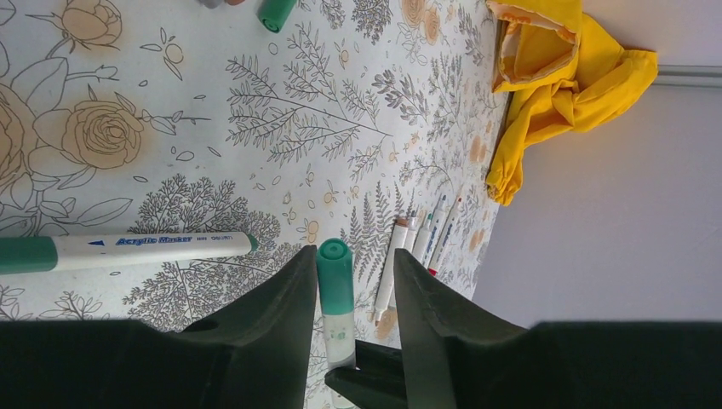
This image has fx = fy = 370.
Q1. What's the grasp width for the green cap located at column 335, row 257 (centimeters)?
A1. 1.2 cm

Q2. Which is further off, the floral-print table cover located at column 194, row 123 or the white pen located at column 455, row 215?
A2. the white pen

